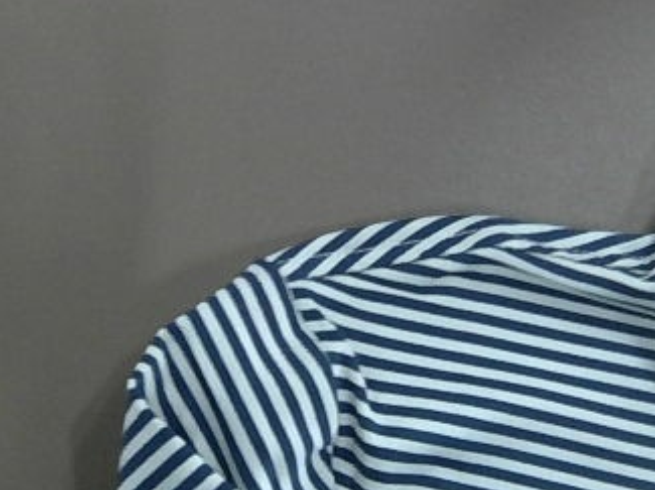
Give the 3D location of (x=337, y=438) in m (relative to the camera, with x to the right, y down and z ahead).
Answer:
(0.003, 0.049, 0.238)

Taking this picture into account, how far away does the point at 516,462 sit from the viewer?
0.25 metres

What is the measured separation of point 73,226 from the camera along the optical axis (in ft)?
0.79

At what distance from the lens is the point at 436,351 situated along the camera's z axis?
0.25m

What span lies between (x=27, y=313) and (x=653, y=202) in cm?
18.1

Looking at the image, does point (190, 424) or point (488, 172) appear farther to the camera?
point (488, 172)

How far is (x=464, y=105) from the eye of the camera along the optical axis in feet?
0.90

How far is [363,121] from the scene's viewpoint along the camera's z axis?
0.27 m

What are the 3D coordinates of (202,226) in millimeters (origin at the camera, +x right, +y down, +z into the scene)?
(-34, -5, 250)

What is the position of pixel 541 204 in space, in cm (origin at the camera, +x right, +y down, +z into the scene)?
(6.1, -1.1, 27.4)

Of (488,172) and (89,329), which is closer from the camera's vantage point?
(89,329)

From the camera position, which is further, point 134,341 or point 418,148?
point 418,148

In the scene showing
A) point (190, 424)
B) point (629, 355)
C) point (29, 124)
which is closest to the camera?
point (190, 424)

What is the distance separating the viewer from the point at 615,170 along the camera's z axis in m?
0.28

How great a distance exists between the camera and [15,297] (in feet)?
0.77

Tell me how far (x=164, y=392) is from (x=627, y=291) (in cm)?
13.1

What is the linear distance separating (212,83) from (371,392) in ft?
0.31

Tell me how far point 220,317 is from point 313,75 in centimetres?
7.8

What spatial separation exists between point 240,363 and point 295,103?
0.256 feet

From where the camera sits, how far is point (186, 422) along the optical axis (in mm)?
222

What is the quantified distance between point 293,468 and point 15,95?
4.79 inches

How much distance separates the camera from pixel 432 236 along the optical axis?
257 mm

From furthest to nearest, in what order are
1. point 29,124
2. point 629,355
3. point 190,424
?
point 629,355 > point 29,124 > point 190,424
